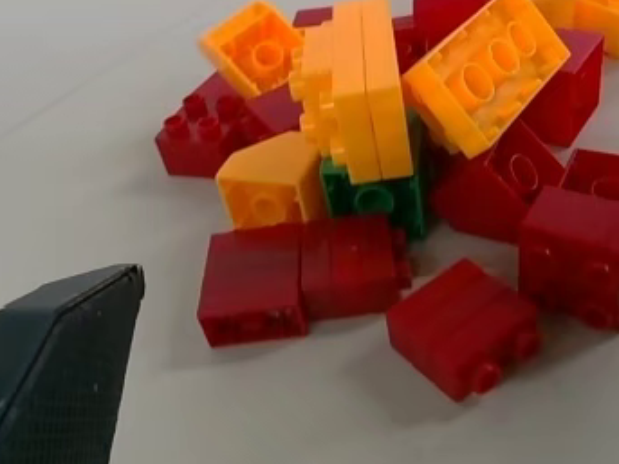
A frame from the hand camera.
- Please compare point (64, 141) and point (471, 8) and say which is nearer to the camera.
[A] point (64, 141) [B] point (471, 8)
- B
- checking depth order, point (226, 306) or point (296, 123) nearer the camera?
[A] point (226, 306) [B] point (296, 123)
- A
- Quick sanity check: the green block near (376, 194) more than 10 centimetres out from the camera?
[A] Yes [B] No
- A
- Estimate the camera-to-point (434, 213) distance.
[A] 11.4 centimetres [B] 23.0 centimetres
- B
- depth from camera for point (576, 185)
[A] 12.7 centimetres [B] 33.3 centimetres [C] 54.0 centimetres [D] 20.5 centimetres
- D
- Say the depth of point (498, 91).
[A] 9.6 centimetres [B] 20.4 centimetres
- B
